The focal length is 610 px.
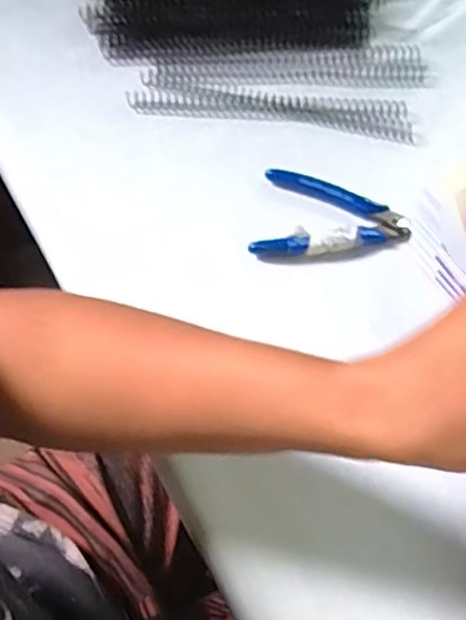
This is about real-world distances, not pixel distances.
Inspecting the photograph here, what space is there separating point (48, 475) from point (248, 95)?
0.34 metres

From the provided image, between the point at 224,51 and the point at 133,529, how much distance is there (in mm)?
391

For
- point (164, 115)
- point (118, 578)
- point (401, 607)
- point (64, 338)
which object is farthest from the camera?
point (164, 115)

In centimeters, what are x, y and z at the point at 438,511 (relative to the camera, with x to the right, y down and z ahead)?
(12.2, 12.0, 34.2)

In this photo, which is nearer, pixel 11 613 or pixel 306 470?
pixel 11 613

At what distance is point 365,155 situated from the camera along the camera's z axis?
47.8 cm

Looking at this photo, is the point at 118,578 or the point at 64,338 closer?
the point at 64,338

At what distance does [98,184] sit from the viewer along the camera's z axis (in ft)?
1.71

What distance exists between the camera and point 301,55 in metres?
0.51

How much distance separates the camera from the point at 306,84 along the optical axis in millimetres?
504

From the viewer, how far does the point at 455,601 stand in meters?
0.32

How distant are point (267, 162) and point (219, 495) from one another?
0.26 meters

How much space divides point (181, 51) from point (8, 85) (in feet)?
0.47

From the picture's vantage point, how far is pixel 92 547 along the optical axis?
43.9 cm

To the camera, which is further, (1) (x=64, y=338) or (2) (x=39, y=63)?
(2) (x=39, y=63)

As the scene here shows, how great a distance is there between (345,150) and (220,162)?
95mm

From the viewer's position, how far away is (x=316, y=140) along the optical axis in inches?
18.99

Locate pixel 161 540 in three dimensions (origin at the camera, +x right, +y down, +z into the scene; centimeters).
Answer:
(-5.7, 19.2, 49.0)

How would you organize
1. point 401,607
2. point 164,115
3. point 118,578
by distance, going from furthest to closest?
point 164,115 > point 118,578 > point 401,607

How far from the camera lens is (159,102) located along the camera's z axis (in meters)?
0.50

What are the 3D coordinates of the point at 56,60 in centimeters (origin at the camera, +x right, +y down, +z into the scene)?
(-13.8, -19.6, 53.3)

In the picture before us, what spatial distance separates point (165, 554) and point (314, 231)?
28.3cm

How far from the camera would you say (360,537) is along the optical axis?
0.34m
